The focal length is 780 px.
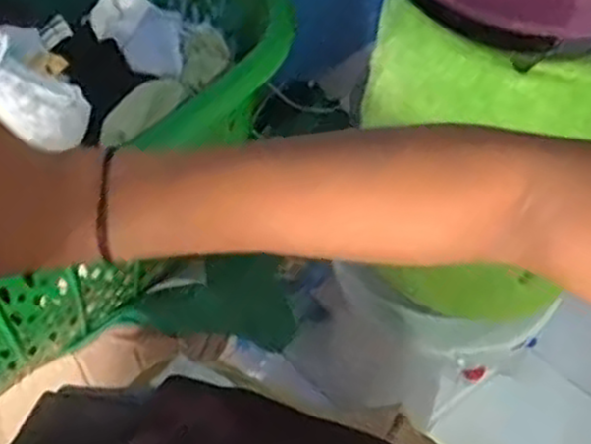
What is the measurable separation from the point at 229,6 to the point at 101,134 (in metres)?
0.170

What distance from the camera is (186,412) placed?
48.1 cm

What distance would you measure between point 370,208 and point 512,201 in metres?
0.062

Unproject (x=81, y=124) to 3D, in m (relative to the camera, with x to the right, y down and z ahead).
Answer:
(-0.189, -0.087, 0.675)

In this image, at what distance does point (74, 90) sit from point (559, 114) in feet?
1.362

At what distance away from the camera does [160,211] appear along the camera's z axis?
0.344 m

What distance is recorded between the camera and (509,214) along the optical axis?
0.347 metres

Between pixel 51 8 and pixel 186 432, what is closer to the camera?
pixel 186 432

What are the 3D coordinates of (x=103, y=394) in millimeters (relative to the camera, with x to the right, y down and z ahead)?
(-135, 119, 548)

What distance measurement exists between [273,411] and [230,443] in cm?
3.3

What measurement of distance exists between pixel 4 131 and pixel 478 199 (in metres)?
0.214

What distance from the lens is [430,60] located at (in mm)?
678

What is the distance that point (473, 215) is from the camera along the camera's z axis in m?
0.353

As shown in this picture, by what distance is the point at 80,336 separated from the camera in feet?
2.592

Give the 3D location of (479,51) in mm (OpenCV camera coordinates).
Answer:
(152, -142, 646)

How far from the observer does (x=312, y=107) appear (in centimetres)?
136.8

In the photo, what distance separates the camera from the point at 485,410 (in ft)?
3.610

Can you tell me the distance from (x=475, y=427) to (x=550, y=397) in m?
0.109

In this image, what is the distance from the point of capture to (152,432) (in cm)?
47.6
